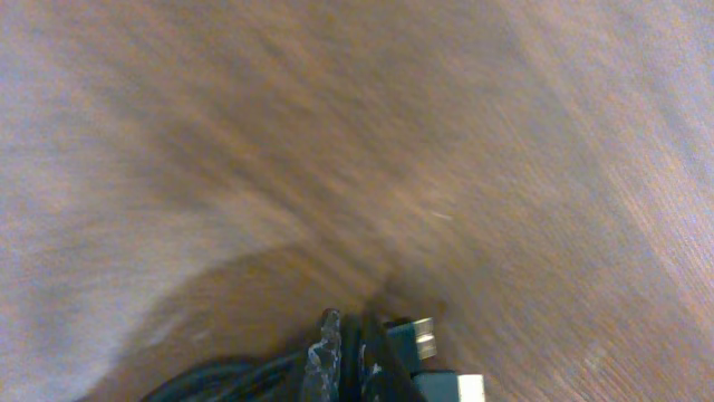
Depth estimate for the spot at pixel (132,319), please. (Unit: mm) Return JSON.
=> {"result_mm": 104}
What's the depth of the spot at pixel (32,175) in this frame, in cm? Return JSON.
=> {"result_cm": 8.9}
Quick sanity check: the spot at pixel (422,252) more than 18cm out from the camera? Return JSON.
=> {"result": false}
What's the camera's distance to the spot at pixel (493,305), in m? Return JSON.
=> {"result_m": 0.143}
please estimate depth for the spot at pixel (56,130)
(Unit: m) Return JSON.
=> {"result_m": 0.089}
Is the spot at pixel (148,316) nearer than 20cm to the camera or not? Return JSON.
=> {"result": true}
